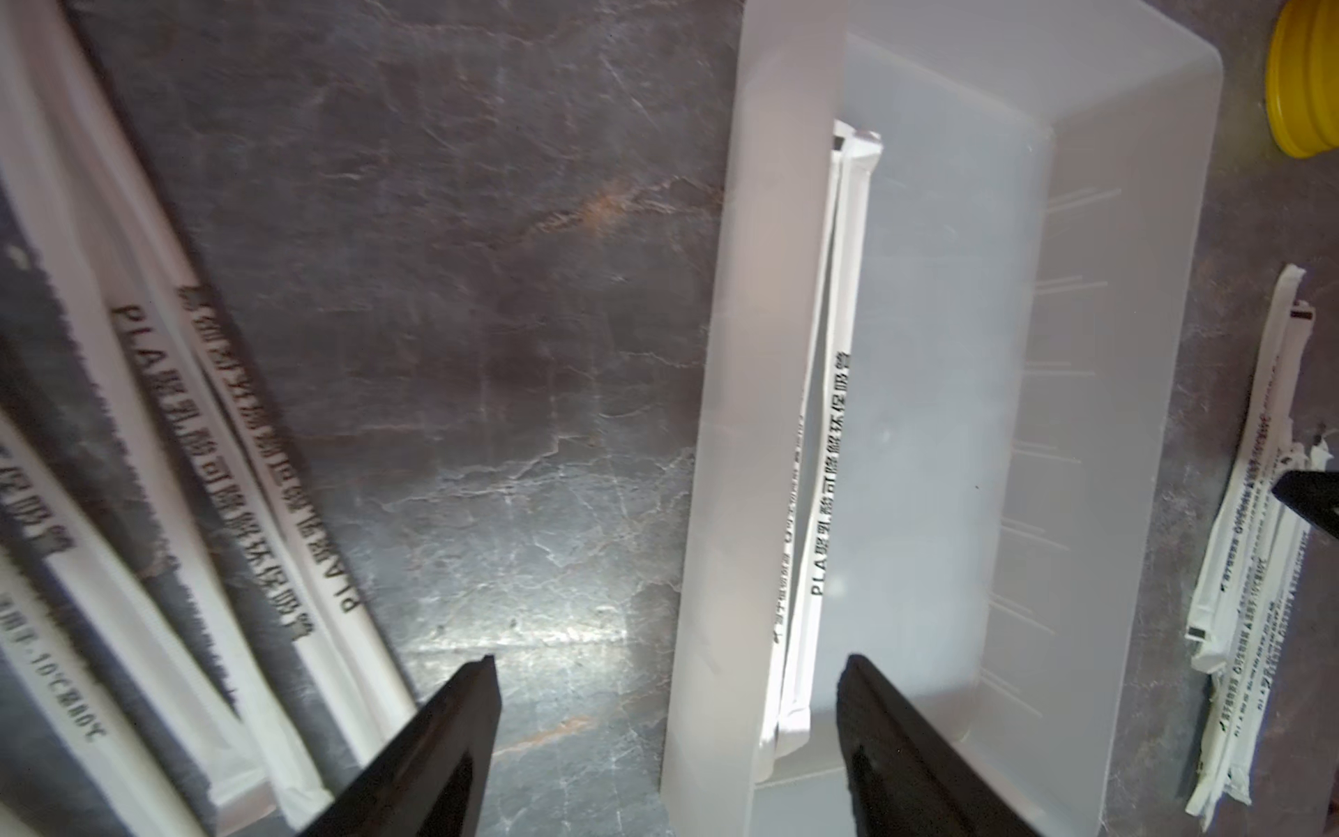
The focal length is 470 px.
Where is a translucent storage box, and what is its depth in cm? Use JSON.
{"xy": [1039, 109], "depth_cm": 20.9}
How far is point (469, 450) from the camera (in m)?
0.148
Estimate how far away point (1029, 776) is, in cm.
21.2
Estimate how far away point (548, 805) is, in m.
0.168
